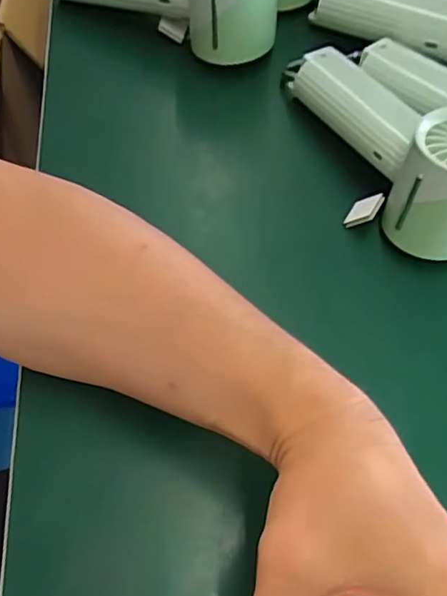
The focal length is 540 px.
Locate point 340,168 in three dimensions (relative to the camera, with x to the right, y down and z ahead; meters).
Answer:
(0.075, -0.078, 0.402)

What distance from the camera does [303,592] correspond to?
6.88 inches

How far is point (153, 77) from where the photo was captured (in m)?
0.46

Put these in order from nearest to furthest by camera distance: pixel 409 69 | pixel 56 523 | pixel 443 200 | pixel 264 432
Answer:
1. pixel 264 432
2. pixel 56 523
3. pixel 443 200
4. pixel 409 69

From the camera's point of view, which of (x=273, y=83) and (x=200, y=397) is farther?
(x=273, y=83)

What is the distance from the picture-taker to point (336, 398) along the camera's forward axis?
0.22m

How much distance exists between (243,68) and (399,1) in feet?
0.37

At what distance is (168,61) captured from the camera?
0.47m

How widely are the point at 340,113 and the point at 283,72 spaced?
65mm

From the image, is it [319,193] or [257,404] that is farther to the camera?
[319,193]

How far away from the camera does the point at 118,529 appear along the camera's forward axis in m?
0.27

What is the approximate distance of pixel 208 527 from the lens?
10.58 inches

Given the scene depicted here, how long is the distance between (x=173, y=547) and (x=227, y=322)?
126mm

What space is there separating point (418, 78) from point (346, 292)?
0.495 feet

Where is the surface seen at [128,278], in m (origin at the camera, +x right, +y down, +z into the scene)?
(-0.043, -0.005, 0.248)

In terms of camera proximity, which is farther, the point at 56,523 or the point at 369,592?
the point at 56,523

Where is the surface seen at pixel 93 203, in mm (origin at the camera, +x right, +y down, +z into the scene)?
(-66, -43, 287)

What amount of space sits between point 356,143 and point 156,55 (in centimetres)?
17.8

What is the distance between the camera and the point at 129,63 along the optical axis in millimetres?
468

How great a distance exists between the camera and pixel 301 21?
49.3 cm

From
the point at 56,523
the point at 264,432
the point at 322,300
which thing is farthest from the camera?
the point at 322,300

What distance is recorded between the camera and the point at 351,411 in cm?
21.5

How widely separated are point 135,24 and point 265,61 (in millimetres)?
108
